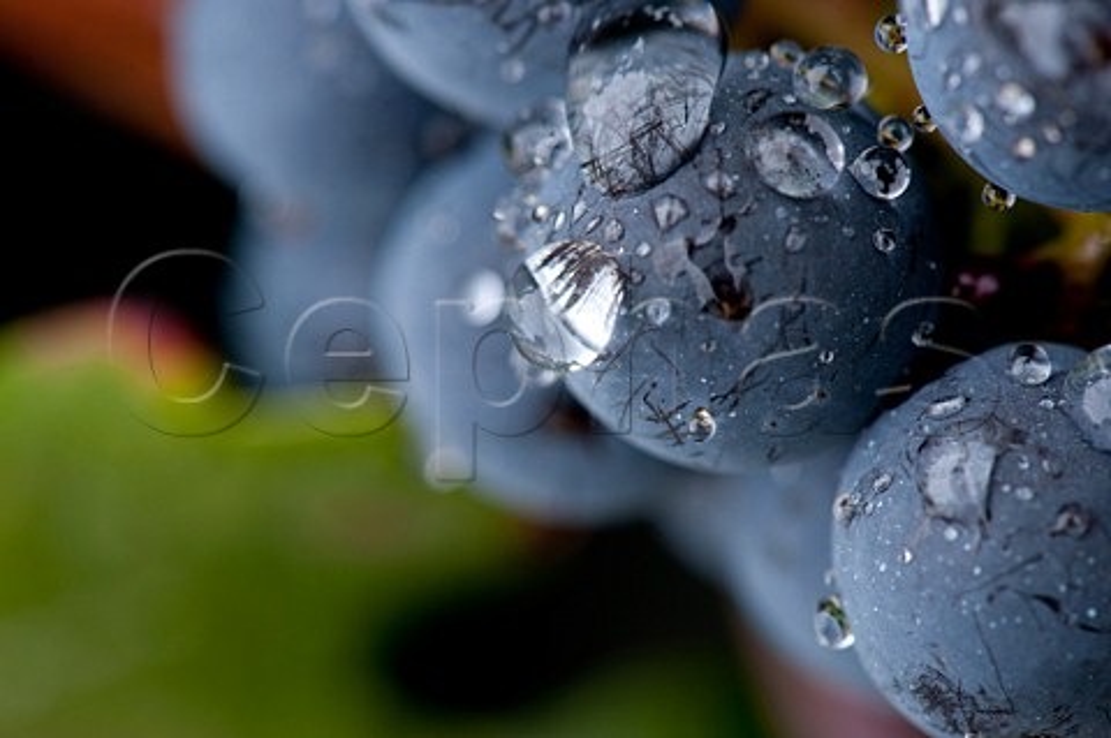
**I'm wondering how far the small water bead at <565, 304> is from the grape at <732, 278>. Give it in inches. Just the number.**
0.2

**Judge whether the small water bead at <565, 304> lies more than 1.1in away from the camera.**
yep

**Need depth of the grape at <732, 278> from the camera. Give it in inches. Just the number.**
2.6

**the depth at the surface at <746, 389> in inches? Just the number.**
2.7

**Estimate, in the real 3D scene, the distance from the surface at <799, 362> to the surface at <1075, 480>. Give it in inches. Just the number.**
0.4

**Tell me how far into the scene the surface at <1075, 480> sits, measured from the camera. Give it in inches. Just the number.**
2.5

**Where along the depth axis is the surface at <1021, 579>, counting from the camera in inches? Just the number.**
2.5

